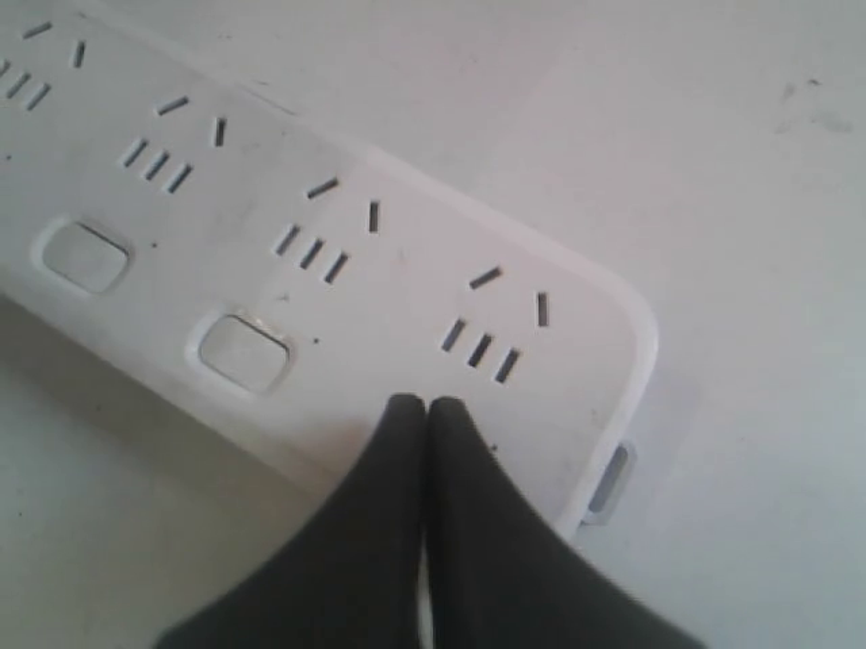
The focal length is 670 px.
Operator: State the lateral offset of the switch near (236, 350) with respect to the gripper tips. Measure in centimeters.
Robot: 3.6 to the left
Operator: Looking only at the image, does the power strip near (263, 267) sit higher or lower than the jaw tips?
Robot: higher
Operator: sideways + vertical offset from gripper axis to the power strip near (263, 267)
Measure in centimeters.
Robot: 3.2 to the left, 3.2 up
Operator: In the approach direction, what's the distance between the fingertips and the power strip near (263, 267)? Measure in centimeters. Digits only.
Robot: 2.1
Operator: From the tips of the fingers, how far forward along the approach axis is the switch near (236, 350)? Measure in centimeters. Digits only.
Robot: 1.2
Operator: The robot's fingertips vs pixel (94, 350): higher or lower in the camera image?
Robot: lower
